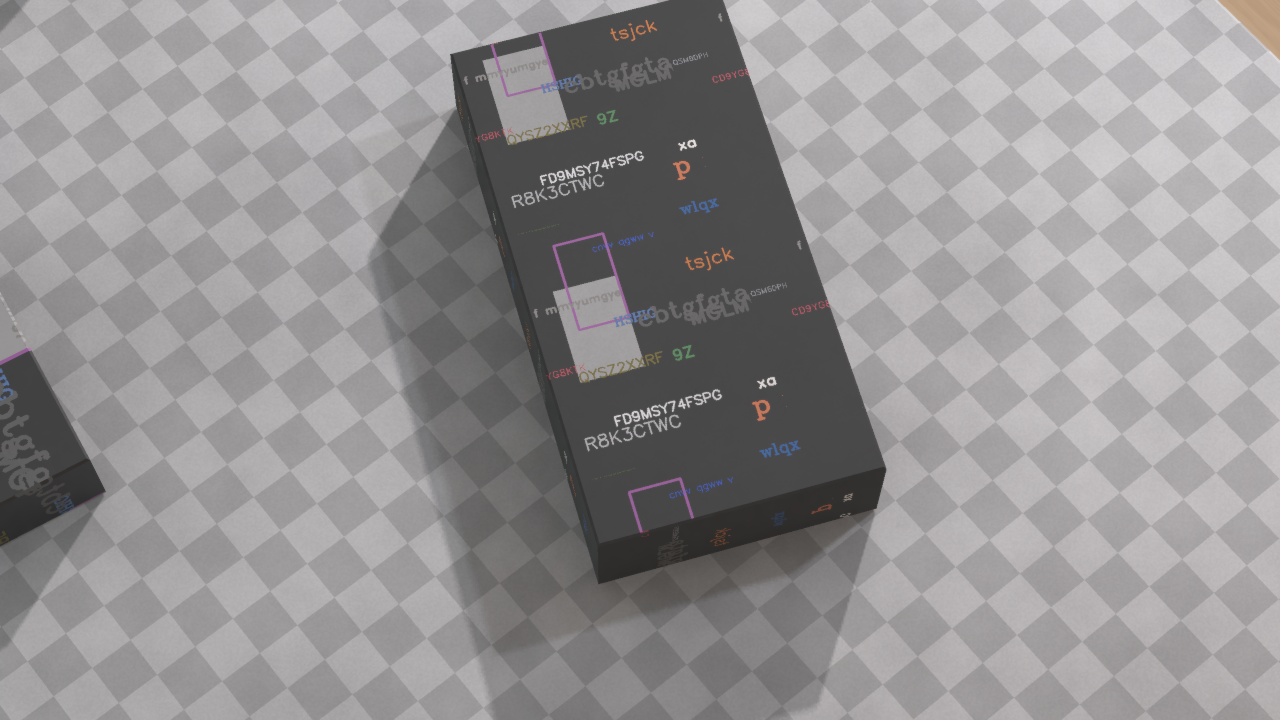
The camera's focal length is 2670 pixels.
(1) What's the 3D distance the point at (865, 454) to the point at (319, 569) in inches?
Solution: 7 inches.
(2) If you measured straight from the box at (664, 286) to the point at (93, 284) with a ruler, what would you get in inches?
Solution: 7 inches.
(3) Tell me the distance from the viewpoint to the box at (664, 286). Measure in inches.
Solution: 32 inches.
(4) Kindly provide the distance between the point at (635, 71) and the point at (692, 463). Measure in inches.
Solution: 5 inches.
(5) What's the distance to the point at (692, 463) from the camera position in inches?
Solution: 31 inches.
